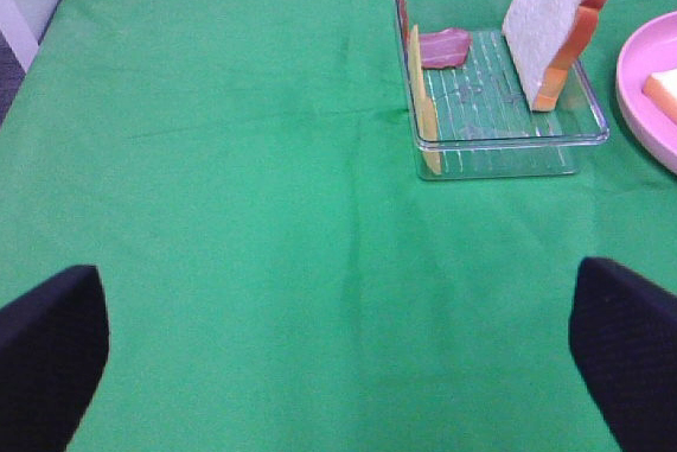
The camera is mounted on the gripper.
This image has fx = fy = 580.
[request] how much sideways and how much vertical for the gripper to target the bread seen at <551, 14>
(in meters)
[reply] Move the gripper 0.167 metres right and 0.009 metres up.
[request] How far must the end effector move forward until its tips are level with the bread seen at <551, 14> in meters?
[reply] Approx. 0.349 metres.
